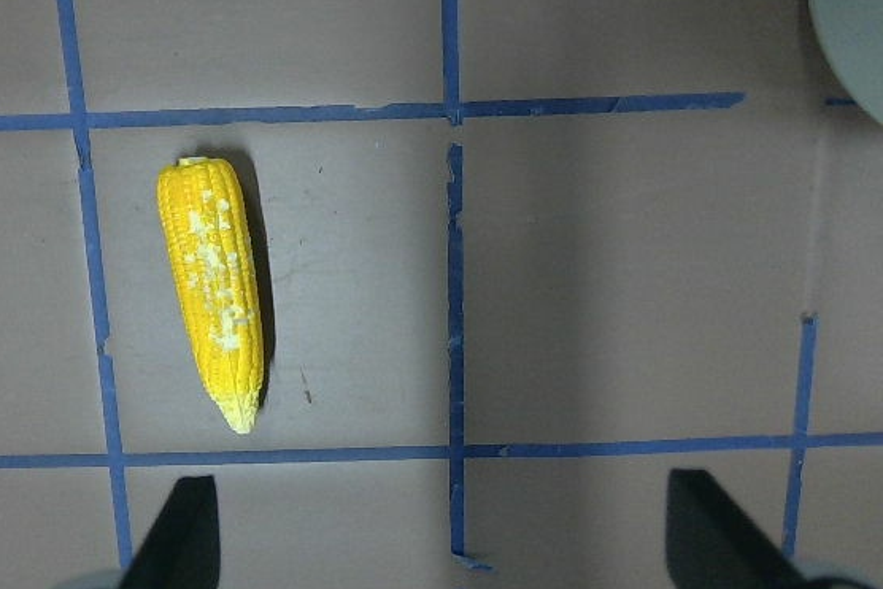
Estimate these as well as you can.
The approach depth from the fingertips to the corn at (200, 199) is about 29.2 centimetres.
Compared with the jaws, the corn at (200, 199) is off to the left.
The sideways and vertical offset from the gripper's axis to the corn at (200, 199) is 12.1 centimetres left and 4.3 centimetres up.
